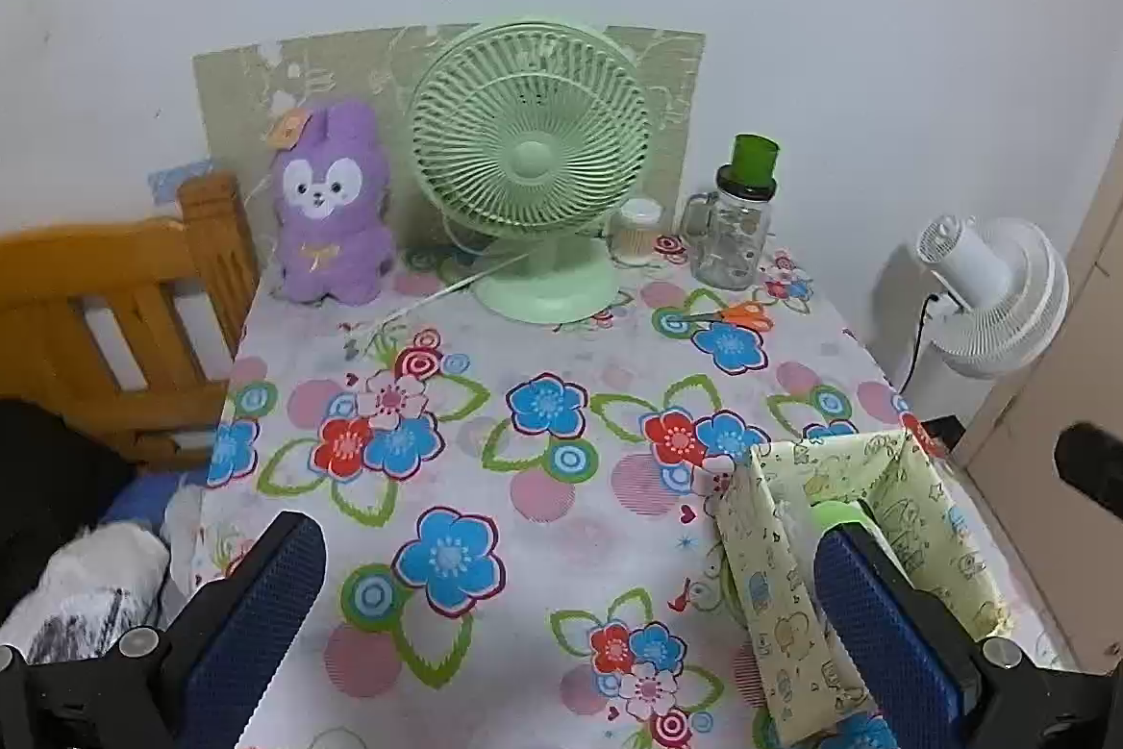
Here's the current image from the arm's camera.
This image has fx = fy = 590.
If you pull the purple plush toy toward the centre of the photo, on which side of it are you, right or left?

right

Which way should the camera pan to push the purple plush toy further from the centre of the view, left or right?

right

In the image, which direction should the green lid be nudged to increase its distance from the green desk fan, left or right?

right

If a text caption were centered exactly between the green desk fan and the green lid, on which side of the caption would the green desk fan be: right or left?

left

